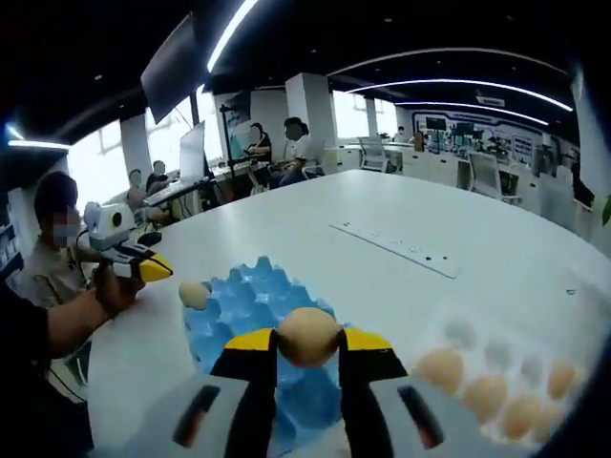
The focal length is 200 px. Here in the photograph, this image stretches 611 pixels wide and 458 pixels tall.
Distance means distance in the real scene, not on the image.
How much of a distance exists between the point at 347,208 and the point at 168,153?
14.357 feet

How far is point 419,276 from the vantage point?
0.853 feet

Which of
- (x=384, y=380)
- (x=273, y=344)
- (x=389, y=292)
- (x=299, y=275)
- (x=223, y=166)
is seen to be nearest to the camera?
(x=384, y=380)

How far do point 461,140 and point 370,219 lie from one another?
540.5cm

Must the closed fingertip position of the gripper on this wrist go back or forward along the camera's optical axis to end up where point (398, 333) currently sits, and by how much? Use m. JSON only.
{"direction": "forward", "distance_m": 0.057}

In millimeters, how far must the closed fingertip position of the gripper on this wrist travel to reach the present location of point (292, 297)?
100

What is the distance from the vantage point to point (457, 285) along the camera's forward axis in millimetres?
224

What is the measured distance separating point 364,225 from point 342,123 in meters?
5.38

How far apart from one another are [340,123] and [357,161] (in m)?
2.56

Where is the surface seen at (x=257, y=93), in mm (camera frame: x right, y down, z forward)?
(-1223, -3425, 3774)

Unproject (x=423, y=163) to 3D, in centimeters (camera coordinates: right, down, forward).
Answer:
(143.4, -91.7, 210.2)

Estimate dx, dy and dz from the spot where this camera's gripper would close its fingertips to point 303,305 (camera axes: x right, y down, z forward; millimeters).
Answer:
(-17, 20, 83)

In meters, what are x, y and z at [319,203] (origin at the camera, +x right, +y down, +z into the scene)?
(0.032, -0.099, 0.597)

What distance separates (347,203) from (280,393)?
51.6cm

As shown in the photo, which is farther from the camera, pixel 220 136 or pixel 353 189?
pixel 220 136

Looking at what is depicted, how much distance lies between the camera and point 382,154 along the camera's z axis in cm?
254.2

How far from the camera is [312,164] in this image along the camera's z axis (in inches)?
84.44

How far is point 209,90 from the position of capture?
3.21 metres

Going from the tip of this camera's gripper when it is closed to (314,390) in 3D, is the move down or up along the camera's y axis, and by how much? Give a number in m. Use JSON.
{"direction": "down", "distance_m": 0.063}

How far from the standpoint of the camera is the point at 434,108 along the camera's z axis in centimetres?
446.0

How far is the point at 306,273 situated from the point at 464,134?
18.478 feet

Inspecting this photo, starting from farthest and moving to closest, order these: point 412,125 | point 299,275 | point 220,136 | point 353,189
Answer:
point 412,125 > point 220,136 > point 353,189 > point 299,275

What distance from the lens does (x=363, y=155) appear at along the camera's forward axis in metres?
2.83

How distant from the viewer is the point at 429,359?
0.11 meters

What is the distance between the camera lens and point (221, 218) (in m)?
0.60

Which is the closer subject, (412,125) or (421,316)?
(421,316)

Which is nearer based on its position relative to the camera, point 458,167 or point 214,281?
point 214,281
